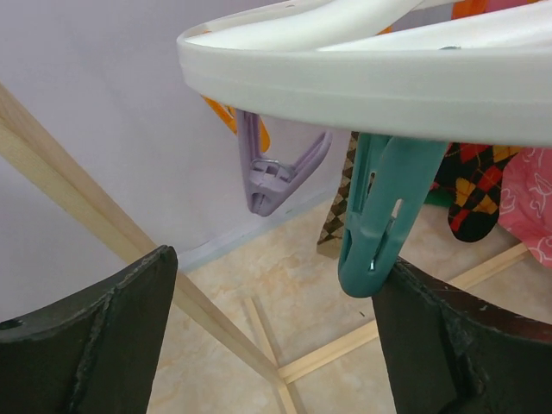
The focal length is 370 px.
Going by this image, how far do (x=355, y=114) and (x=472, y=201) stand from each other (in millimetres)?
473

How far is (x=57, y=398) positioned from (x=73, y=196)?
4.82 inches

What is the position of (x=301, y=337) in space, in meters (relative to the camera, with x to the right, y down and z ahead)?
(0.038, 0.195, 0.556)

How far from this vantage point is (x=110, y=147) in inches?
19.60

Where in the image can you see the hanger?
[417, 95]

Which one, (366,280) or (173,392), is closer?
(366,280)

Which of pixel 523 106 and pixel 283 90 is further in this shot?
pixel 283 90

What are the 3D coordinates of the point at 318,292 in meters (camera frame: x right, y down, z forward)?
(0.067, 0.136, 0.593)

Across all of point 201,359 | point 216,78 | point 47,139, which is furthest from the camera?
point 201,359

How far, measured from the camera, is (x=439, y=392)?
86mm

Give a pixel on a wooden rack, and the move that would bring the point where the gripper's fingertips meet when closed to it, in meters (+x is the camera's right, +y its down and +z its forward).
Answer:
[28,147], offset (-0.097, -0.043, -0.003)

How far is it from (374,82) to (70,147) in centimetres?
49.0

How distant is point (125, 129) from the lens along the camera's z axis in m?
0.49

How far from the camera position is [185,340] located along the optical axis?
599mm

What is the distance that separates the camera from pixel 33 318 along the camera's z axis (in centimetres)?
7.8

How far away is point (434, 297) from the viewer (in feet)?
0.30

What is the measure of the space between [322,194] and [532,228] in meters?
0.34

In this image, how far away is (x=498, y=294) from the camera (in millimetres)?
525

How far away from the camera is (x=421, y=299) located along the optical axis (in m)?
0.10

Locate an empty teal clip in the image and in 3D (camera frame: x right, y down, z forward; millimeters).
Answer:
[382,216], at (29, 2, 103)
